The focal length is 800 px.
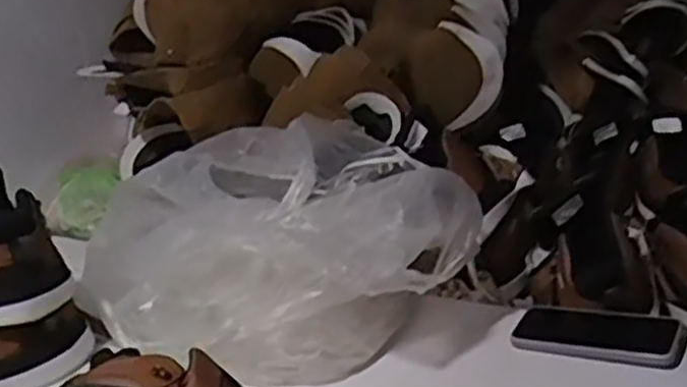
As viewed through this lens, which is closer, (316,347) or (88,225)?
(316,347)

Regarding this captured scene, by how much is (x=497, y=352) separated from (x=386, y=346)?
0.11 metres

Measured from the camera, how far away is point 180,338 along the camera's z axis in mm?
825

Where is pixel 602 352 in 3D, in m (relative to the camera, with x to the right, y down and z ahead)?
(0.252, 0.155, 0.782)

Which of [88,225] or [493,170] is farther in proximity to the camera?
[88,225]

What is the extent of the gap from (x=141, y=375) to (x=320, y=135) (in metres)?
0.37

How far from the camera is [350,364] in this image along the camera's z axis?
2.624 ft

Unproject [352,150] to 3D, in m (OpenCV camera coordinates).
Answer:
(0.011, -0.051, 0.940)

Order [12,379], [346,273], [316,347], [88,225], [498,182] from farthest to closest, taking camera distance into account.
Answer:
[88,225] → [498,182] → [12,379] → [316,347] → [346,273]

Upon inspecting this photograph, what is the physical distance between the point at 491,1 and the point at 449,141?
1.783 ft

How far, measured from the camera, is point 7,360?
83.4 centimetres

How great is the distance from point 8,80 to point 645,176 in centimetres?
110.4

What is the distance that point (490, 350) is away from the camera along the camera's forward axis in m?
0.81

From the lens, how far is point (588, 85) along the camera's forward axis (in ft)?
5.20

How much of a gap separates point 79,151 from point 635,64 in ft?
3.51

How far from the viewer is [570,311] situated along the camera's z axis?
0.86 metres

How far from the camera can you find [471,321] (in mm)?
884

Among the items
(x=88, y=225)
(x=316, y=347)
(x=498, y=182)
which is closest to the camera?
(x=316, y=347)

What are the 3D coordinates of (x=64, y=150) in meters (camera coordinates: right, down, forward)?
(-0.529, -0.082, 1.515)

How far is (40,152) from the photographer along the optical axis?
1.50 metres

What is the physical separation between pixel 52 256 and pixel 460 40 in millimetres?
774

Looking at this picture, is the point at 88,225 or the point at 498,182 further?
the point at 88,225

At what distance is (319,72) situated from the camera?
116.8 centimetres
